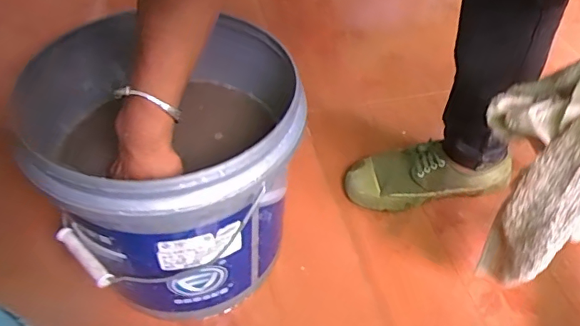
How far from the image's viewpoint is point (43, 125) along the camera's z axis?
1.682ft

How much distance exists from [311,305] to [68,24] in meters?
1.164

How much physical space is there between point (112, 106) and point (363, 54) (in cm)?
74.4

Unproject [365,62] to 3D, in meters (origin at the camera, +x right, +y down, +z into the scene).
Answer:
(0.183, -0.241, 1.176)

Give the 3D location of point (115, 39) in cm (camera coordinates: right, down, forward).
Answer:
(-19.3, -13.8, 55.8)

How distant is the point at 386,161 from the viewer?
2.320 ft

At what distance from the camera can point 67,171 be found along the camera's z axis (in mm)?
387

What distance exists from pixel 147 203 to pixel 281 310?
273mm

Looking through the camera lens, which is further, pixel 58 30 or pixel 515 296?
pixel 58 30

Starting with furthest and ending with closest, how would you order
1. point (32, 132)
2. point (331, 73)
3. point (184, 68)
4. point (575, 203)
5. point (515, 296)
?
point (331, 73)
point (515, 296)
point (32, 132)
point (184, 68)
point (575, 203)

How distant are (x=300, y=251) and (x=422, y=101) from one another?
404mm

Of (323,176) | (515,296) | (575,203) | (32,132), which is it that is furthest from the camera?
(323,176)

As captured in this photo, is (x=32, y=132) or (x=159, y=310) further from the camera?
(x=159, y=310)

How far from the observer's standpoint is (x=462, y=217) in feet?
2.300

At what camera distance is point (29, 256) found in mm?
616

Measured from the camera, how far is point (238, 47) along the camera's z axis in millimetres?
566

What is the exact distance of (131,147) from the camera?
0.445 metres

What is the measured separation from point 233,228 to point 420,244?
11.83 inches

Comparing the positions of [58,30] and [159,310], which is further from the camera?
[58,30]

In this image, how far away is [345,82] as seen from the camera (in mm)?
1166

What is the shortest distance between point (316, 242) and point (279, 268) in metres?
0.066

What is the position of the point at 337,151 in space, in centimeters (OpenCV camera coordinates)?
(7.8, -2.0, 80.3)

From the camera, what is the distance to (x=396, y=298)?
618 millimetres
